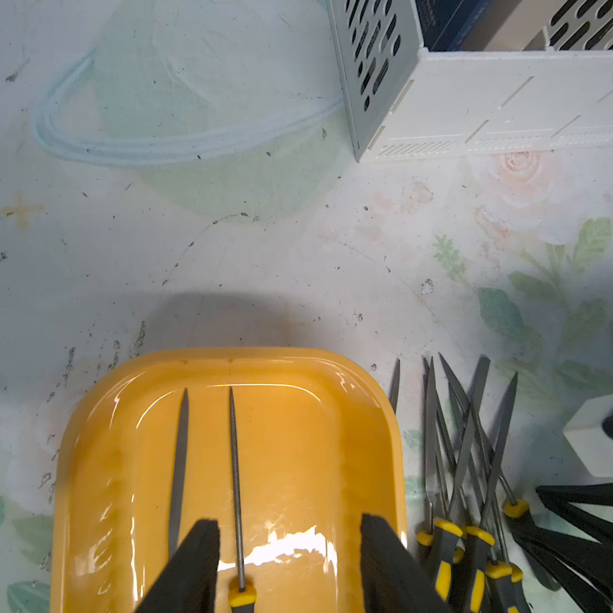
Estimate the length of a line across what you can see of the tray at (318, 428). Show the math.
True size ~ 16.4 cm
Edge pixels: (57, 481), (402, 479)
Apparent size = sqrt((402 - 57)**2 + (481 - 479)**2) = 345 px
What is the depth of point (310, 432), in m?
0.24
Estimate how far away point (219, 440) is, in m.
0.23
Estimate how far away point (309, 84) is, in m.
0.27
